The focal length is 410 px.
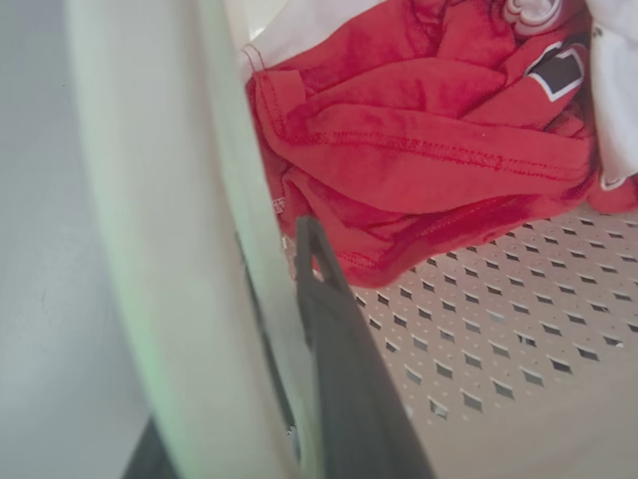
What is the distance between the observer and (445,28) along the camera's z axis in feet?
0.666

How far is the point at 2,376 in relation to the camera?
0.233 meters

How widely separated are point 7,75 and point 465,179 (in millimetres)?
441

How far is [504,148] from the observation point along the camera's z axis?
0.184 meters

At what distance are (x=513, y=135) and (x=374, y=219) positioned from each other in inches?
2.86

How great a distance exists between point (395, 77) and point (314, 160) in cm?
5.5

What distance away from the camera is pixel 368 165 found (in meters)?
0.189

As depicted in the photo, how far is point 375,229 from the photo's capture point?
208 mm

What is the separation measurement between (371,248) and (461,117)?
0.075 metres

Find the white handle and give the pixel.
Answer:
(150, 167)

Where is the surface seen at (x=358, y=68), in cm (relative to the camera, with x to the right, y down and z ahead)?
(2.1, -9.0, 20.9)

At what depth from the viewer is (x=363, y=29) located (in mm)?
208

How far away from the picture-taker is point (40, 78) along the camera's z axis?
1.234ft

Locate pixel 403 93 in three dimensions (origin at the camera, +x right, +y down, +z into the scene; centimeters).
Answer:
(4.0, -6.9, 19.1)

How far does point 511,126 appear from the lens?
18.5 centimetres
